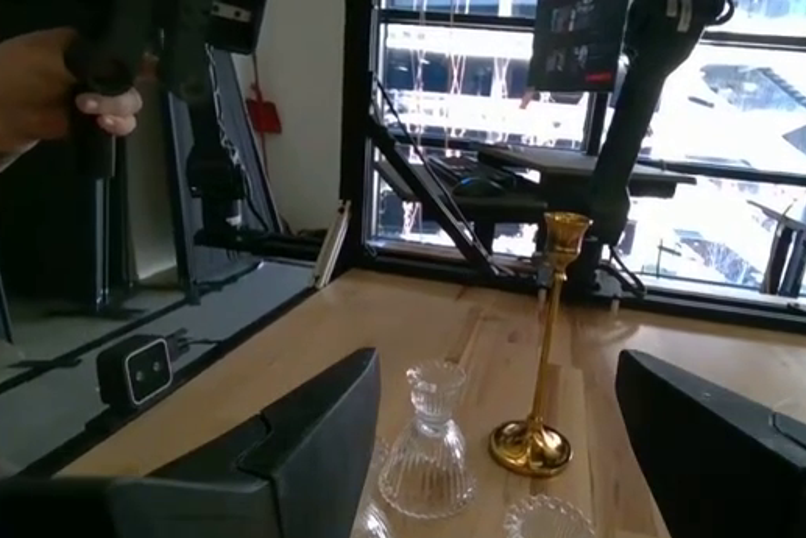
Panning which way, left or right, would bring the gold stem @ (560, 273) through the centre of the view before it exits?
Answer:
right
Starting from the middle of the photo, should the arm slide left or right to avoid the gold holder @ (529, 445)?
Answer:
left
